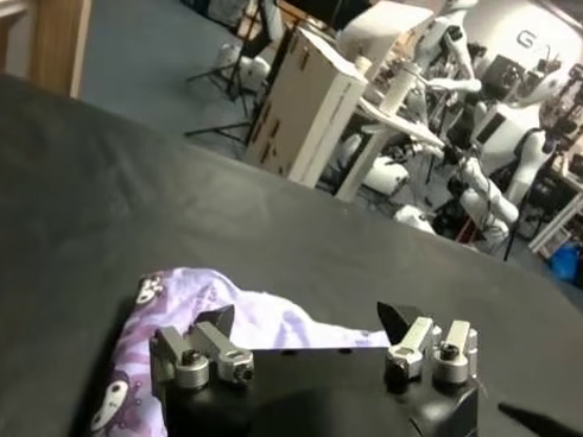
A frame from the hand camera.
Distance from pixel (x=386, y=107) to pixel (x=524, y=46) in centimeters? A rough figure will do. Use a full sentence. The 3D distance between pixel (x=524, y=46) and pixel (x=386, y=107) comes to 671 centimetres.
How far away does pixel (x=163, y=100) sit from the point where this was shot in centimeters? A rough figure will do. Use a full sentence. In camera coordinates, pixel (x=163, y=100) has a depth of 269 centimetres.
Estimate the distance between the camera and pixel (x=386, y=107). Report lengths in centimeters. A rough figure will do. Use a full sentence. From the look of it, pixel (x=386, y=107) is 140 centimetres from the camera.
